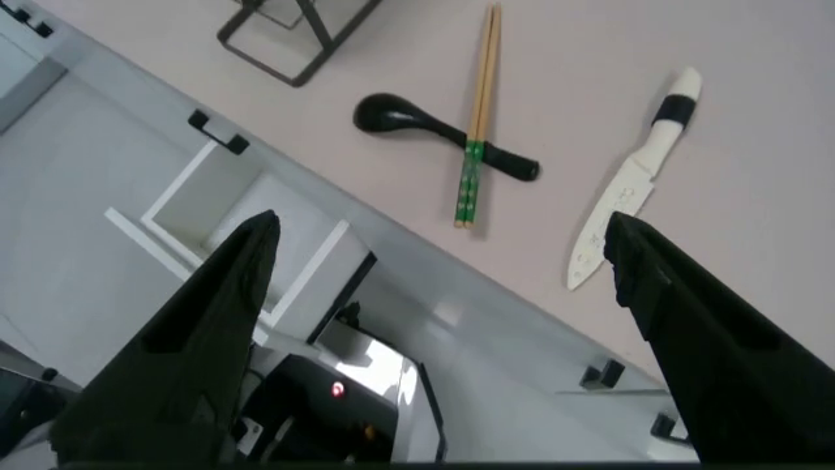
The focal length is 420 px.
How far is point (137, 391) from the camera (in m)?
0.07
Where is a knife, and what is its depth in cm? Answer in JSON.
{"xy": [628, 191], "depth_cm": 31.2}
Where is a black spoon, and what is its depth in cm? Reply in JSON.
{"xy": [386, 112], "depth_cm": 34.8}
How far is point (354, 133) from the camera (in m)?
0.38
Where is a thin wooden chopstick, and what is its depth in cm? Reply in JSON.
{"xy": [471, 169], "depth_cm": 31.7}
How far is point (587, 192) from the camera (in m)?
0.33
